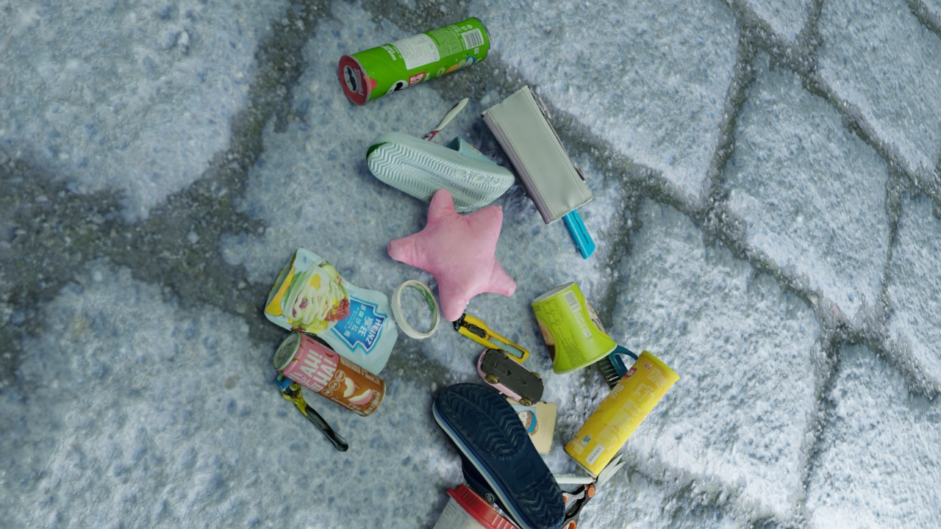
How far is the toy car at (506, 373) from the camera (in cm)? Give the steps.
Edges: (479, 355), (541, 397)
Real size across the line of sight ≈ 11.6 cm
Size in the image = sqrt((541 - 479)^2 + (397 - 355)^2) = 75 px
Focal length ≈ 670 px
Distance from the camera = focal length * real size / size in the image = 670 * 11.6 / 75 = 103.6 cm
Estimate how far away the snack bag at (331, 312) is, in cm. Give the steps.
Edges: (275, 279), (396, 340)
Real size across the line of sight ≈ 18.4 cm
Size in the image = sqrt((396 - 275)^2 + (340 - 279)^2) = 136 px
Distance from the camera = focal length * real size / size in the image = 670 * 18.4 / 136 = 90.6 cm
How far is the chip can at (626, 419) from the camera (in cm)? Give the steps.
Edges: (663, 362), (578, 464)
Real size across the line of sight ≈ 21.6 cm
Size in the image = sqrt((663 - 578)^2 + (464 - 362)^2) = 133 px
Distance from the camera = focal length * real size / size in the image = 670 * 21.6 / 133 = 108.8 cm
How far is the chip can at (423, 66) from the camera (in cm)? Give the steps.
Edges: (340, 84), (490, 39)
Real size across the line of sight ≈ 23.0 cm
Size in the image = sqrt((490 - 340)^2 + (84 - 39)^2) = 157 px
Distance from the camera = focal length * real size / size in the image = 670 * 23.0 / 157 = 98.2 cm
